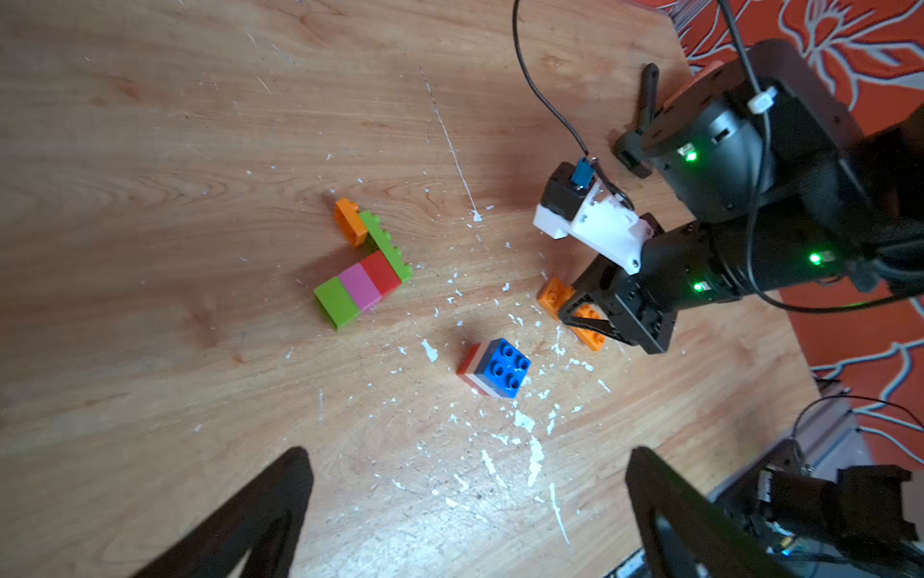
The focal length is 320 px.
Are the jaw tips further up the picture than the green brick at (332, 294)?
No.

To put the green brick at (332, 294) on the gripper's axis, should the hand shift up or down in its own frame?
For pointing at the green brick at (332, 294), the required vertical shift in the gripper's frame is down.

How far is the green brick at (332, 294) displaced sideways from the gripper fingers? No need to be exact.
The arm's lateral step to align the jaws with the green brick at (332, 294) is 10 centimeters left.

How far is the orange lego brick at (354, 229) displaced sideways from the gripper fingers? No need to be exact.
The arm's lateral step to align the jaws with the orange lego brick at (354, 229) is 9 centimeters left.

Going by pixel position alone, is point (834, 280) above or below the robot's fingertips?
In the image, point (834, 280) is above the robot's fingertips.

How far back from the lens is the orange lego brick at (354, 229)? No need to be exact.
The camera sees the orange lego brick at (354, 229) at a depth of 26 centimeters.

